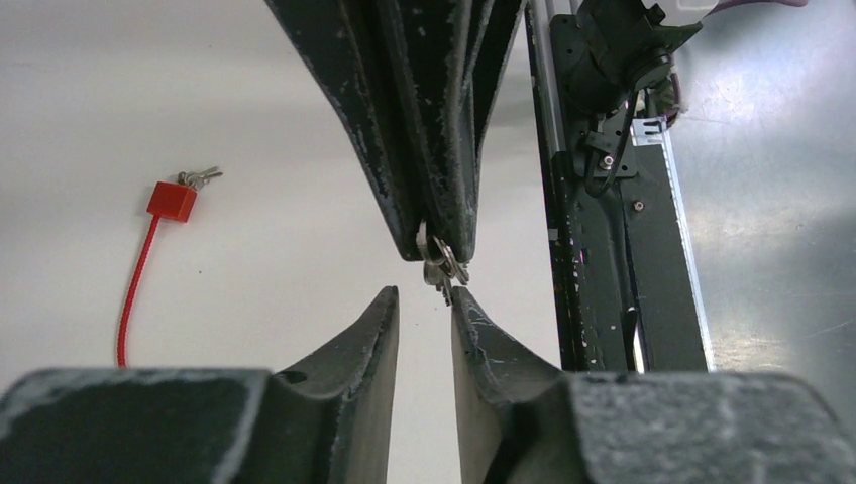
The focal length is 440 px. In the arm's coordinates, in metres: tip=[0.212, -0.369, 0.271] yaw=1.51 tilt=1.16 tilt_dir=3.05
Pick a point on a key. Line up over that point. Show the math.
Key: at (441, 270)
Where the gripper would land: (423, 294)
Gap right in the picture ≈ 0.002 m
Gap up in the picture ≈ 0.000 m
Picture right, in the arm's axes = (cos(yaw), sin(yaw)) = (cos(1.51), sin(1.51)) = (0.061, 0.998)
Picture up, in the arm's axes = (-sin(yaw), cos(yaw)) = (-0.998, 0.061)
Move = gap right × picture right + gap up × picture up = 0.002 × (0.061, 0.998) + 0.000 × (-0.998, 0.061) = (0.000, 0.002) m
Target = tip + move = (0.212, -0.369) + (0.000, 0.002) = (0.212, -0.367) m
Distance to move = √(0.000² + 0.002²) = 0.002 m
Lined up before the move (within 0.02 m)? 0.002 < 0.02, so yes
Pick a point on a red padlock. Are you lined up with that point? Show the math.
Red padlock: at (172, 200)
Where the gripper would land: (423, 294)
Gap right in the picture ≈ -0.222 m
Gap up in the picture ≈ 0.123 m
Picture right, in the arm's axes = (cos(yaw), sin(yaw)) = (cos(1.51), sin(1.51)) = (0.061, 0.998)
Picture up, in the arm's axes = (-sin(yaw), cos(yaw)) = (-0.998, 0.061)
Move = gap right × picture right + gap up × picture up = -0.222 × (0.061, 0.998) + 0.123 × (-0.998, 0.061) = (-0.136, -0.214) m
Target = tip + move = (0.212, -0.369) + (-0.136, -0.214) = (0.076, -0.583) m
Distance to move = √((-0.136)² + (-0.214)²) = 0.254 m
Lined up (within 0.02 m)? 0.254 ≥ 0.02, so no
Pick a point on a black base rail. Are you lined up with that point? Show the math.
Black base rail: at (606, 253)
Where the gripper would land: (423, 294)
Gap right in the picture ≈ 0.196 m
Gap up in the picture ≈ 0.083 m
Picture right, in the arm's axes = (cos(yaw), sin(yaw)) = (cos(1.51), sin(1.51)) = (0.061, 0.998)
Picture up, in the arm's axes = (-sin(yaw), cos(yaw)) = (-0.998, 0.061)
Move = gap right × picture right + gap up × picture up = 0.196 × (0.061, 0.998) + 0.083 × (-0.998, 0.061) = (-0.071, 0.201) m
Target = tip + move = (0.212, -0.369) + (-0.071, 0.201) = (0.141, -0.168) m
Distance to move = √((-0.071)² + 0.201²) = 0.213 m
Lined up (within 0.02 m)? 0.213 ≥ 0.02, so no
